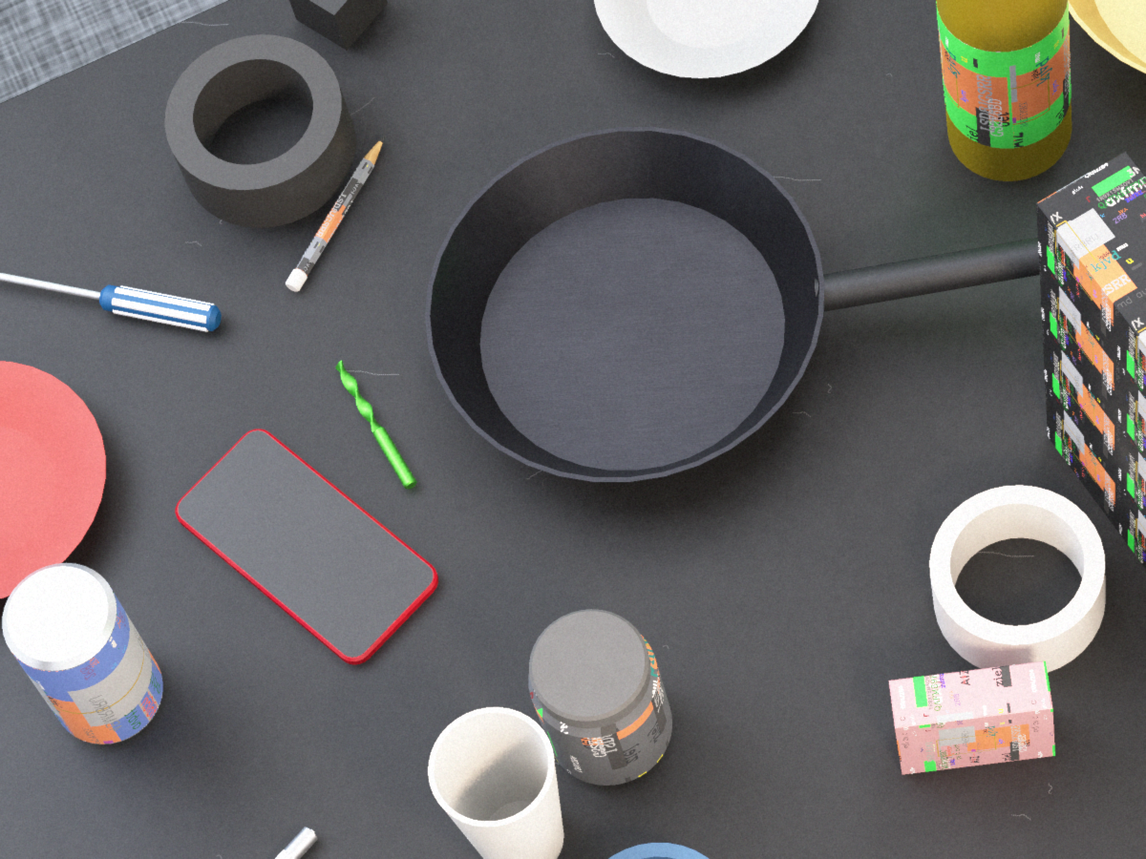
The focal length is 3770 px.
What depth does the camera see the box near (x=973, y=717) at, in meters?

2.07 m

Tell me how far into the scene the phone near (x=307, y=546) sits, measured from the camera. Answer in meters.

2.24 m

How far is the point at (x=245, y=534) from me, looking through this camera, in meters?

2.25 m

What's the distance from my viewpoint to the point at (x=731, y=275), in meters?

2.29 m

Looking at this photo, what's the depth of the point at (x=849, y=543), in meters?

2.21 m

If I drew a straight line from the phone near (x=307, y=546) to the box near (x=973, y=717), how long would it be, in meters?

0.43 m

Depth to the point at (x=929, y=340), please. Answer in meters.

2.26 m

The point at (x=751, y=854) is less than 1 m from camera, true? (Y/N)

N

